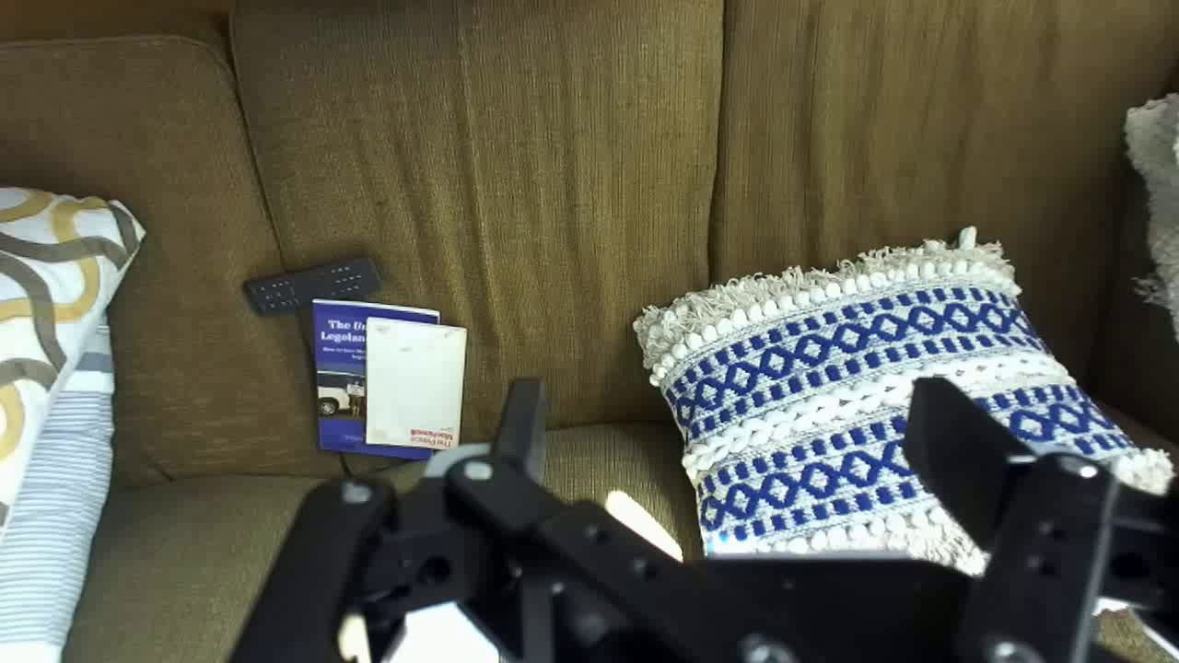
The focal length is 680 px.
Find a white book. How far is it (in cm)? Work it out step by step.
Position in the image: (415, 351)
Edges: (368, 380), (461, 387)
Span in pixels = √((461 − 368)² + (387 − 380)²) = 93 px
Actual span ≈ 12.4 cm
Distance from the camera = focal length × actual span / span in pixels = 680 × 12.4 / 93 = 90.7 cm
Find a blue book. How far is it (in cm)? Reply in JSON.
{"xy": [342, 385], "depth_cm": 89.9}
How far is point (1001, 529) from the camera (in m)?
0.093
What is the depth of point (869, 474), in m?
0.665
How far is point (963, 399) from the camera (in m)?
0.142
